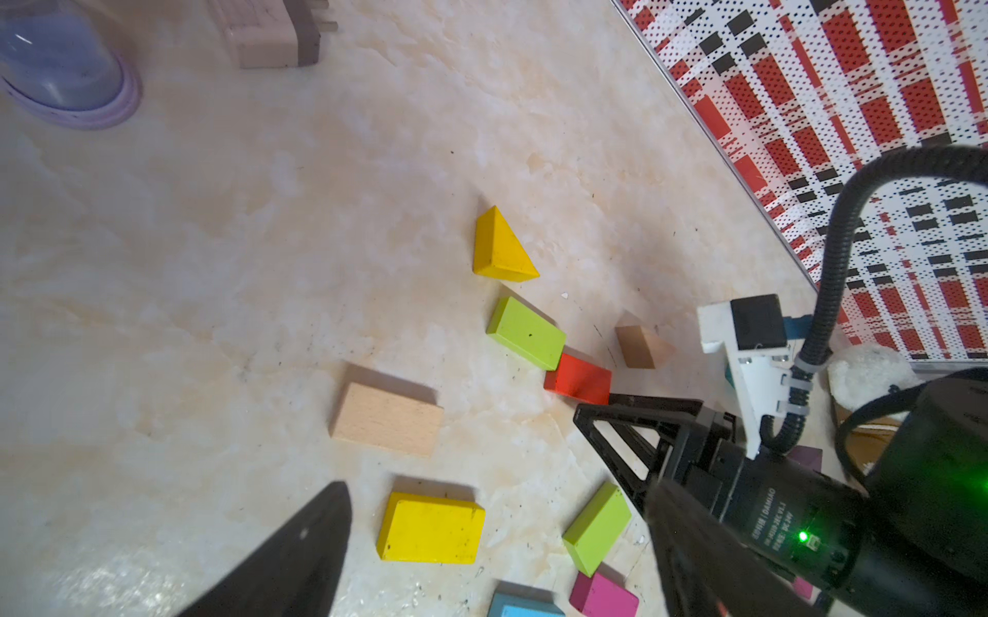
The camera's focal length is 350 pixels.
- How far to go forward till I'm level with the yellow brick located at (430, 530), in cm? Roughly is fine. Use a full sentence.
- The along-axis distance from the fingertips to the yellow brick located at (430, 530) works out to 7cm.
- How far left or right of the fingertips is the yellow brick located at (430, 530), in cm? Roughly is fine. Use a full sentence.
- The lateral shift required before the jaws line up with the yellow brick located at (430, 530) is 4cm to the left.
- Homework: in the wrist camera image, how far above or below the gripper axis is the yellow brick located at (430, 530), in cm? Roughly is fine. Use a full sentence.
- In the gripper's frame, the yellow brick located at (430, 530) sits relative to its pointing line, up or down, at 12cm down.
